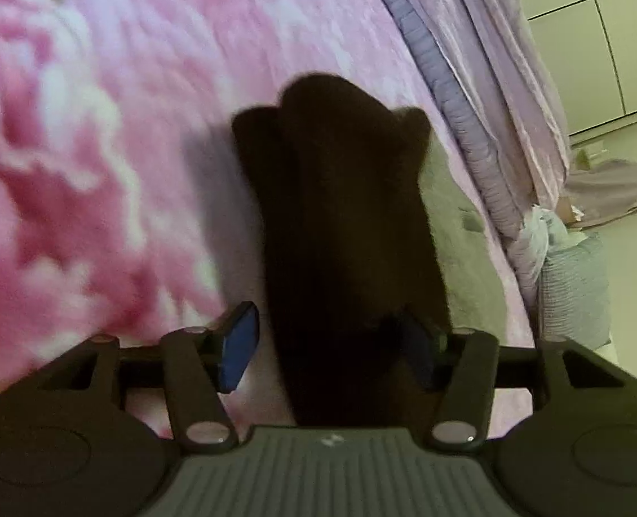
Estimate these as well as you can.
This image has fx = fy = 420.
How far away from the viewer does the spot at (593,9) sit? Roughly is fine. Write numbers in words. fifty-six inches
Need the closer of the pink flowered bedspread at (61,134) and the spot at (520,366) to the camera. the spot at (520,366)
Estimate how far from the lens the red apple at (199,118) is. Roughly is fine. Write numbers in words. red apple not visible
